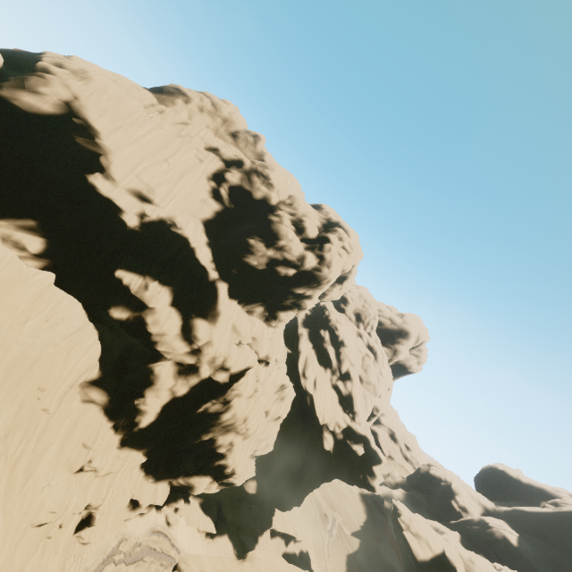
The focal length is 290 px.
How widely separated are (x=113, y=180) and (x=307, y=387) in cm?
3629

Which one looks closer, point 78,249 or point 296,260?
point 78,249

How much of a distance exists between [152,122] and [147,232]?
12.5 m

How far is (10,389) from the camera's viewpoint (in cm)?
1575

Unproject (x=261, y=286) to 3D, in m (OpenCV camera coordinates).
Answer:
(-2.74, 0.05, 31.94)

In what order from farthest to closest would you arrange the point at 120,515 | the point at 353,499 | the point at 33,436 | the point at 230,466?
the point at 353,499, the point at 230,466, the point at 120,515, the point at 33,436

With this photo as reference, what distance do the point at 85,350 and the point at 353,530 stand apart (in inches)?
2705

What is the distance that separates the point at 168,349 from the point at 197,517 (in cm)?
2314

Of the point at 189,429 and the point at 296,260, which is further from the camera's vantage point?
the point at 296,260

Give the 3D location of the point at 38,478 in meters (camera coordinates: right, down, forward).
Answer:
(-14.99, 11.68, 17.34)

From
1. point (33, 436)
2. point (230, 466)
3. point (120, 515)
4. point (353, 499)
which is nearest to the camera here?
point (33, 436)

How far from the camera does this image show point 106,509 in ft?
70.1

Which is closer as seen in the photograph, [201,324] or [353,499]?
[201,324]

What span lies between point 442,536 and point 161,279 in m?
64.7

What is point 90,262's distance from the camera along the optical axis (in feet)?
85.7

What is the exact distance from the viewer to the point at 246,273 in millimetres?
30922

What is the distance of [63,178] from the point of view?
2417cm

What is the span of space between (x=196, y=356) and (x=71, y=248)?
48.0ft

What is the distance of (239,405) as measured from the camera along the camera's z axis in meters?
26.4

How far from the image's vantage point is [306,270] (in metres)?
32.7

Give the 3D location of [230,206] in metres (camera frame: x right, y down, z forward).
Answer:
(-6.70, -9.48, 34.28)

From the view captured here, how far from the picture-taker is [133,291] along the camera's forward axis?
25.7 meters

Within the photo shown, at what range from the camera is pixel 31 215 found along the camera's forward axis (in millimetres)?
24203
